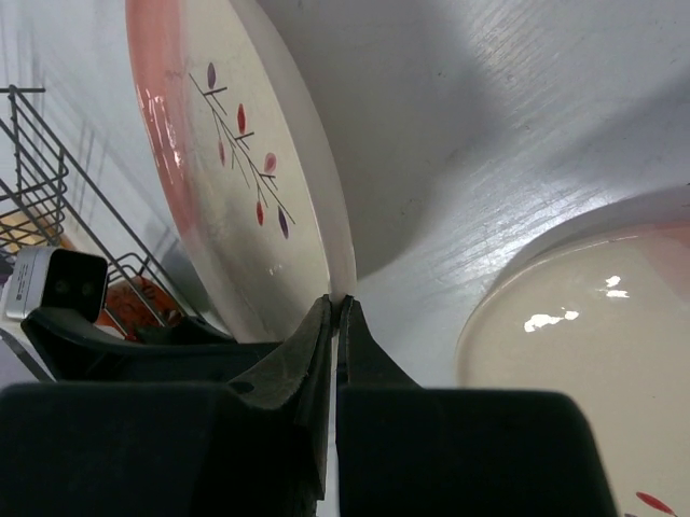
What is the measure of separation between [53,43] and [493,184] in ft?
1.112

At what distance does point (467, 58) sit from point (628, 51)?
49 mm

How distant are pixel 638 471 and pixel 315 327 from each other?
177 mm

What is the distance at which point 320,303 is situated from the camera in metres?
0.137

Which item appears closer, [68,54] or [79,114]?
[68,54]

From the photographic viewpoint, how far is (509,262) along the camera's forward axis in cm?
18.0

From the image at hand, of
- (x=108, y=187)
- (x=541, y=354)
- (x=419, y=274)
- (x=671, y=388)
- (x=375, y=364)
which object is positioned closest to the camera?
(x=375, y=364)

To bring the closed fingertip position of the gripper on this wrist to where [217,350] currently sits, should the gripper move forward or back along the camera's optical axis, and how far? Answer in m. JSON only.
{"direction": "forward", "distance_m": 0.031}

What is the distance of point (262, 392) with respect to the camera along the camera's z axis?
7.1 centimetres

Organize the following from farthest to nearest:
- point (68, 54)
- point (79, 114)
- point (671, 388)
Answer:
point (79, 114) > point (68, 54) > point (671, 388)

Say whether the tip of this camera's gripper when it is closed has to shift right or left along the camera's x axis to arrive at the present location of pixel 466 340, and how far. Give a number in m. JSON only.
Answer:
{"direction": "right", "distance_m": 0.061}

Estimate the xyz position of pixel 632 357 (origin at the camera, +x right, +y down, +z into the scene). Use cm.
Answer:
(10.8, 3.9, 16.3)

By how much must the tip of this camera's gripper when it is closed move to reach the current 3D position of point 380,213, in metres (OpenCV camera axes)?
(0.018, -0.039, 0.058)

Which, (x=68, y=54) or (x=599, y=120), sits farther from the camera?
(x=68, y=54)

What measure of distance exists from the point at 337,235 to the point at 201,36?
0.426 feet

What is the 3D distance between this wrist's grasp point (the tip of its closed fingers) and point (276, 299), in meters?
0.085

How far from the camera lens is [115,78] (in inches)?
11.24

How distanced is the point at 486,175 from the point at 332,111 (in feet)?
0.242

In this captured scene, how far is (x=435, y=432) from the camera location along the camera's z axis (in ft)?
0.103

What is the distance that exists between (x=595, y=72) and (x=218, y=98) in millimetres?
163

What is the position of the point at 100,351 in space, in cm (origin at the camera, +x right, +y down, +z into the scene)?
(-11.0, 4.2, 18.2)

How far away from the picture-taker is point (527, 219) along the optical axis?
165 mm

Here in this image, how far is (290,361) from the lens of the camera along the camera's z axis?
90 mm

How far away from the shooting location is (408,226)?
0.661 ft

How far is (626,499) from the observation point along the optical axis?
20.1 cm

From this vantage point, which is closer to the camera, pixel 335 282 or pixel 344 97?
pixel 335 282

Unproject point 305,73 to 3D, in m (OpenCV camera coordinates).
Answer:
(-0.021, -0.081, 0.187)
